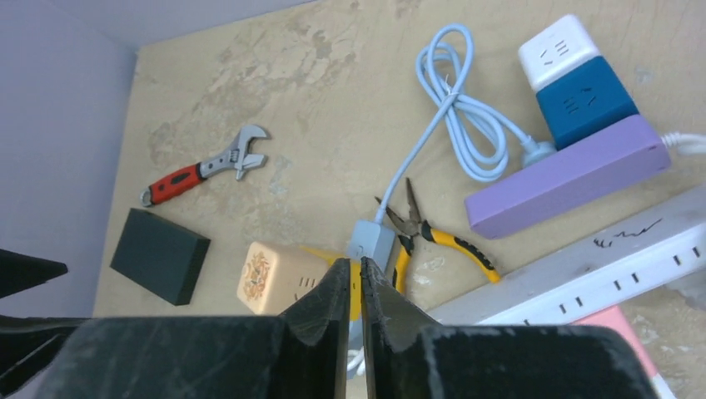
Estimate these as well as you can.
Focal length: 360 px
Q: Would you say the spot at (666, 56) lies more than 190 millimetres from where the camera is? Write 1 for yes and 0 for no.
A: 1
Q: how far behind the spot at (301, 359), depth-wise, is the spot at (601, 169)? Give it in millimetres.
A: 236
Q: What is the distance between the camera and the spot at (203, 158)? Give it in millimetres.
A: 558
Q: Can you tell if the spot at (391, 119) is more than 700 millimetres away from the camera? Write 1 for yes and 0 for no.
A: 0
Q: Hey, which is nearer the camera, the spot at (501, 253) or the spot at (73, 150)?
A: spot at (501, 253)
Q: Kindly provide the distance between the spot at (391, 119) and the spot at (203, 158). Give it in millimetres.
A: 305
